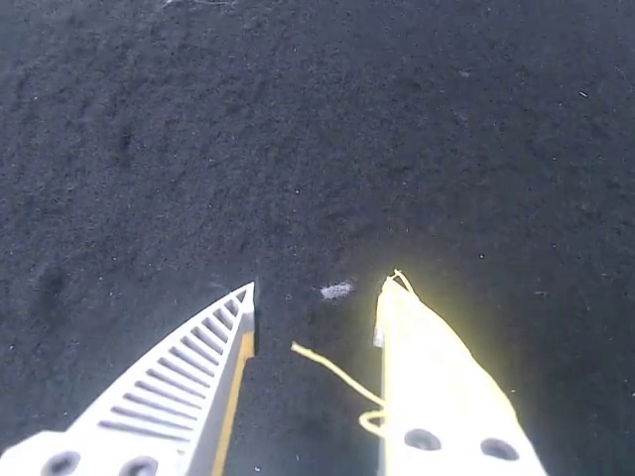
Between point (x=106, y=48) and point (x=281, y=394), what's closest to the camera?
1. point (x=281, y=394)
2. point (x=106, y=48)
1.
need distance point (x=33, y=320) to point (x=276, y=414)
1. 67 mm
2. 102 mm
2.
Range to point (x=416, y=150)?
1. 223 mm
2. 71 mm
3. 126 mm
1.
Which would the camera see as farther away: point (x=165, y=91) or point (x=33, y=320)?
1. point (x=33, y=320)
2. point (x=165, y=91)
2.
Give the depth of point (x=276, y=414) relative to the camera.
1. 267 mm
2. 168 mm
2.
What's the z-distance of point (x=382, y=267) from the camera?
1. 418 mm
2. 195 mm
2.
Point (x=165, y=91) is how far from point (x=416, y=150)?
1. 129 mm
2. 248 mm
1.
